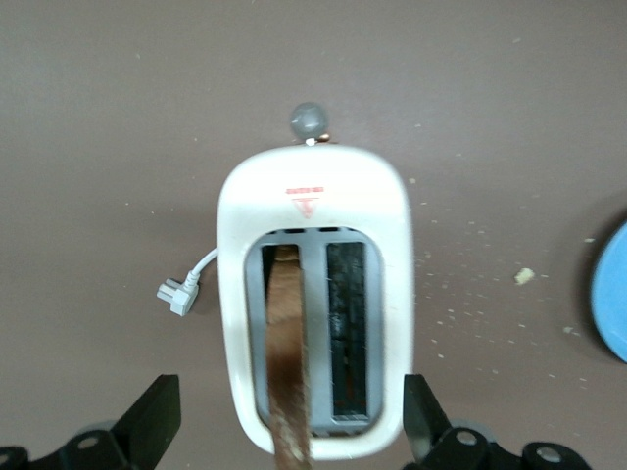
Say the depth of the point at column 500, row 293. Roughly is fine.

41 cm.

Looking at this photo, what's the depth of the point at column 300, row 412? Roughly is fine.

18 cm.

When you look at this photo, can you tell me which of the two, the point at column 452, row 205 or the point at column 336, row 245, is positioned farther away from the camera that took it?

The point at column 452, row 205.

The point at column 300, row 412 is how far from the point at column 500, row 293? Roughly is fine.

30 cm.

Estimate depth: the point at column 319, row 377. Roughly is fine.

26 cm.

